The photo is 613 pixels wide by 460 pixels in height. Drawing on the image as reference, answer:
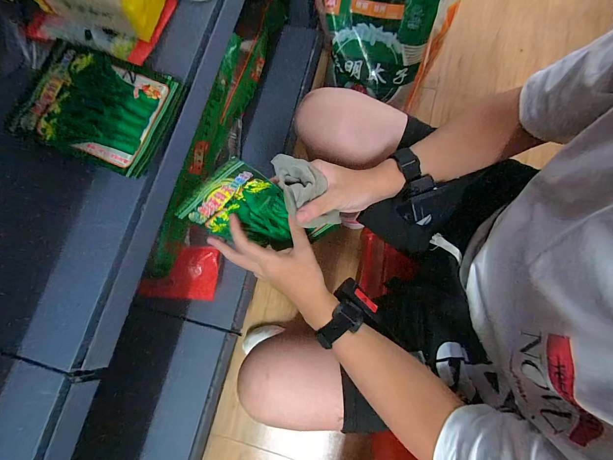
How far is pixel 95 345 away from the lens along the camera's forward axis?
13.34 inches

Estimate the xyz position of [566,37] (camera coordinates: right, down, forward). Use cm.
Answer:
(96.8, -71.8, 107.8)

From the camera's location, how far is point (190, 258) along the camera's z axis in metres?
0.683

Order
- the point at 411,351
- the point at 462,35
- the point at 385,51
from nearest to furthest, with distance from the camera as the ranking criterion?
1. the point at 411,351
2. the point at 385,51
3. the point at 462,35

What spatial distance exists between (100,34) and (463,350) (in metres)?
0.618

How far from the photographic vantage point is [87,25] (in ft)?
1.191

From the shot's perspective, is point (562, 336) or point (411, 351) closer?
point (562, 336)

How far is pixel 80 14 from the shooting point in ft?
1.163

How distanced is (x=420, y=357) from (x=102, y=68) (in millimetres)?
537

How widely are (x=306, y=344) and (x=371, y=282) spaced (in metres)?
0.444

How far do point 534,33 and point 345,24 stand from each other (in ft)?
3.024

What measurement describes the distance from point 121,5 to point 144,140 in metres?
0.151

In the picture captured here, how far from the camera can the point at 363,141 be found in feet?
1.433

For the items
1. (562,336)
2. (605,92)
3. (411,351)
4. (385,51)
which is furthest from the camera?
(385,51)

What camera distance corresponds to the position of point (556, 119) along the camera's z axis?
0.310 m

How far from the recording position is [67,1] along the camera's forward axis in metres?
0.343

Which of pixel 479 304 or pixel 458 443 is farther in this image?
pixel 479 304

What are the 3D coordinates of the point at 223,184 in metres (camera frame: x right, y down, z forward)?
(-0.094, -0.052, 0.328)

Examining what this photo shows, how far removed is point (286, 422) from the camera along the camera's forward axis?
361mm

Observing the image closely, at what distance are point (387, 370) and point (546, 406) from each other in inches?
5.51

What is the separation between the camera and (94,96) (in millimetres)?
347

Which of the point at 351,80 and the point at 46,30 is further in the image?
the point at 351,80

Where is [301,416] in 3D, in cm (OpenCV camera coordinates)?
(-0.6, 22.9, 35.6)
